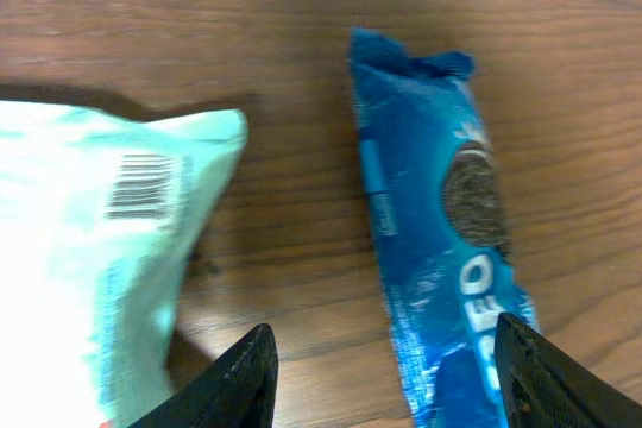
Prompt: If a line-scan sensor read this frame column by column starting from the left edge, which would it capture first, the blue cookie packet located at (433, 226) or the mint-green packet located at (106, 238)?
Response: the mint-green packet

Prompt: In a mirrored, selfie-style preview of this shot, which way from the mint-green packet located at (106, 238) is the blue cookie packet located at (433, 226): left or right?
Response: left

